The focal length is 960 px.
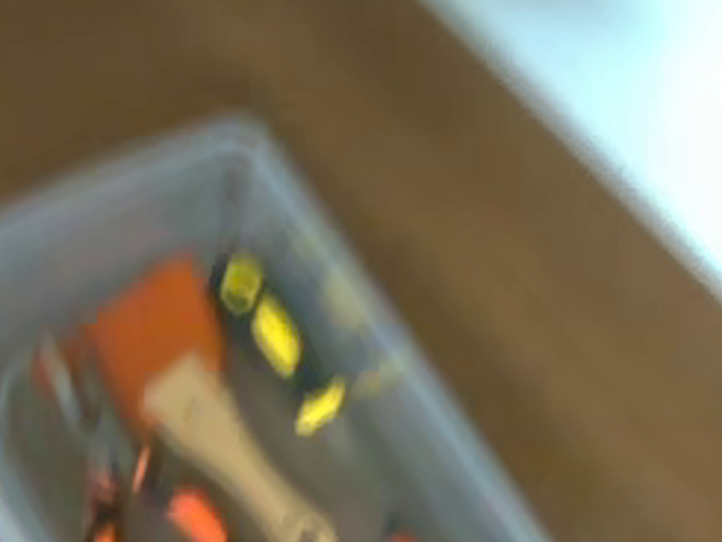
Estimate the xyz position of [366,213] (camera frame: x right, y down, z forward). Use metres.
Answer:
(0.005, -0.035, 0.590)

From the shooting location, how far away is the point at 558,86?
62.0cm

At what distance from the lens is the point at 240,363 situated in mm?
532

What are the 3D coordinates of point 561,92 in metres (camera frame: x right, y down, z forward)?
(0.132, -0.117, 0.619)

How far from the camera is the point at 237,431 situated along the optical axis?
507 millimetres

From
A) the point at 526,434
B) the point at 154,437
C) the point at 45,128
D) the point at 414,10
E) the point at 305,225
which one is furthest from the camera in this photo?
the point at 414,10

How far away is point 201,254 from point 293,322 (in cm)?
6.4

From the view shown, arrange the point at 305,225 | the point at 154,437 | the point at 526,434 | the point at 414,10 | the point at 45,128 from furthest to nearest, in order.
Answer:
the point at 414,10
the point at 45,128
the point at 526,434
the point at 154,437
the point at 305,225

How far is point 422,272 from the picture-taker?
0.579 m

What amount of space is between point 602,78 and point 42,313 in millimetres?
352

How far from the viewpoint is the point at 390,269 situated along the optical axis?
577mm

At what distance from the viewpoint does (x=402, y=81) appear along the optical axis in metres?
0.635

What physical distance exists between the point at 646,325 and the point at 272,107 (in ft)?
0.891

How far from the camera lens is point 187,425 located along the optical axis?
0.504m

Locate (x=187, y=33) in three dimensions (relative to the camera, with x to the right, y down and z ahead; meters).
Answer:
(-0.108, -0.150, 0.624)

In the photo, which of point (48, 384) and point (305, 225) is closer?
point (305, 225)

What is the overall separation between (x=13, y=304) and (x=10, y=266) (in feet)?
0.097

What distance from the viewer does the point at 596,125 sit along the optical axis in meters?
0.610

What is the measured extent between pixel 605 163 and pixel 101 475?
0.365 metres

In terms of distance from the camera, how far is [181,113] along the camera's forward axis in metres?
0.599

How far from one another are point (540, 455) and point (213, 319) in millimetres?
199

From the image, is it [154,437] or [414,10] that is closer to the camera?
[154,437]

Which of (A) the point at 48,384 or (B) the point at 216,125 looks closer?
(A) the point at 48,384
